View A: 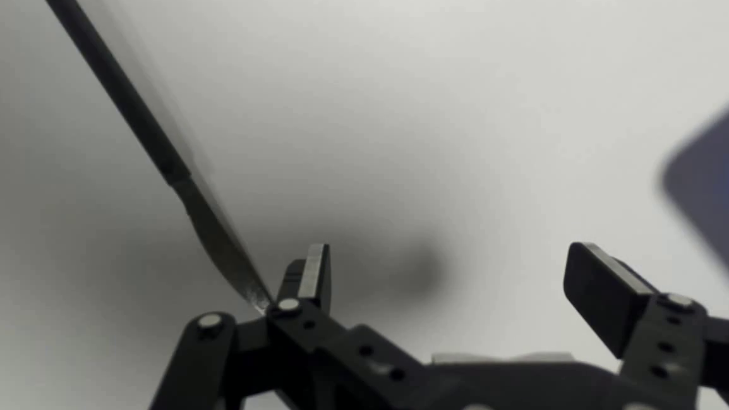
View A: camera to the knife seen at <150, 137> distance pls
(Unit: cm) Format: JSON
{"answer_cm": 23.8}
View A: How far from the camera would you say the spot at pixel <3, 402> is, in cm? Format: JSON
{"answer_cm": 30.9}
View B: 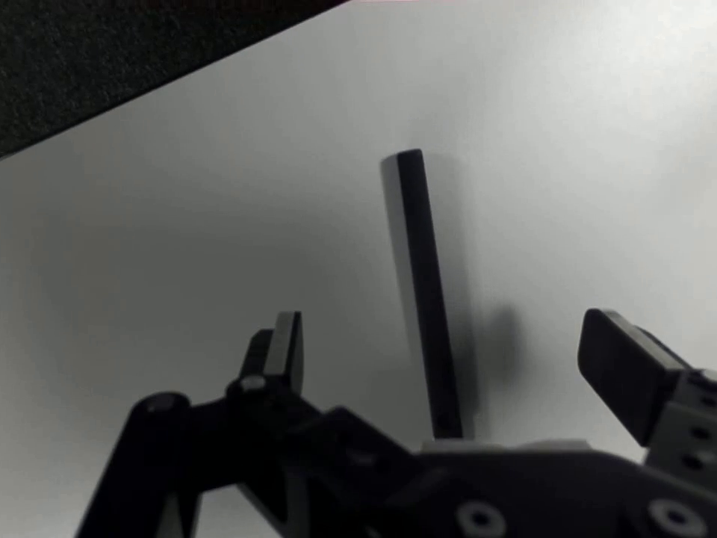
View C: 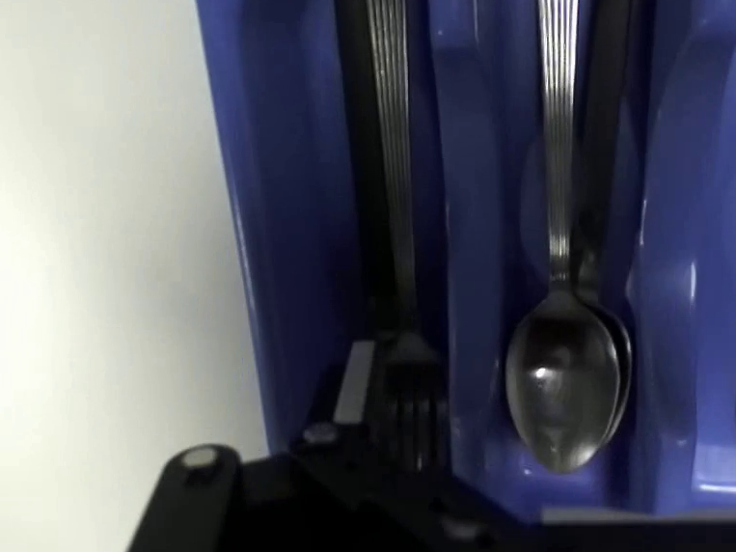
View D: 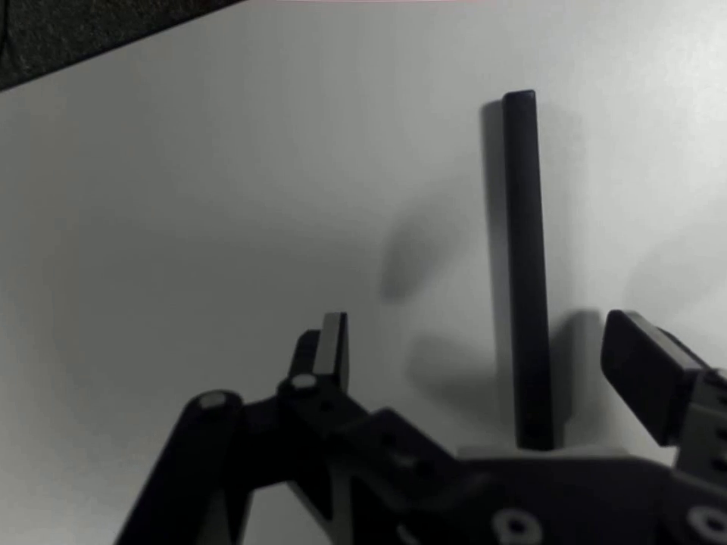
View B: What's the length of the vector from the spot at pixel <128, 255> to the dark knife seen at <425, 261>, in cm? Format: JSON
{"answer_cm": 11.6}
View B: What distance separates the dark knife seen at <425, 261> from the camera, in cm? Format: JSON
{"answer_cm": 19.7}
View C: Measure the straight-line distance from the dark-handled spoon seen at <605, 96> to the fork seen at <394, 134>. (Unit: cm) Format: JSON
{"answer_cm": 7.0}
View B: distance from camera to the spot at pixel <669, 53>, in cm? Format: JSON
{"answer_cm": 18.0}
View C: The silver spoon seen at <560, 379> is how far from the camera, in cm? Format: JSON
{"answer_cm": 24.1}
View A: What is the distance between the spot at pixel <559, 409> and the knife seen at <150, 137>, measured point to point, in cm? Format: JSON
{"answer_cm": 22.5}
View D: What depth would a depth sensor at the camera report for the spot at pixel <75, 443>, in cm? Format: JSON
{"answer_cm": 21.2}
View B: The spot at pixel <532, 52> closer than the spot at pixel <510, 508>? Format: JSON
{"answer": false}
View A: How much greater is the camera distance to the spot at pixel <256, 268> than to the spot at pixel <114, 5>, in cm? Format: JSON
{"answer_cm": 5.9}
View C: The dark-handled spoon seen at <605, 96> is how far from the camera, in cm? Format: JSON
{"answer_cm": 21.5}
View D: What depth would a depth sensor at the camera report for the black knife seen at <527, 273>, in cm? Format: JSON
{"answer_cm": 17.0}
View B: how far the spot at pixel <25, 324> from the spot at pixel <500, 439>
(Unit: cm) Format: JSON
{"answer_cm": 20.1}
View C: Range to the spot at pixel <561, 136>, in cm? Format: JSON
{"answer_cm": 22.5}
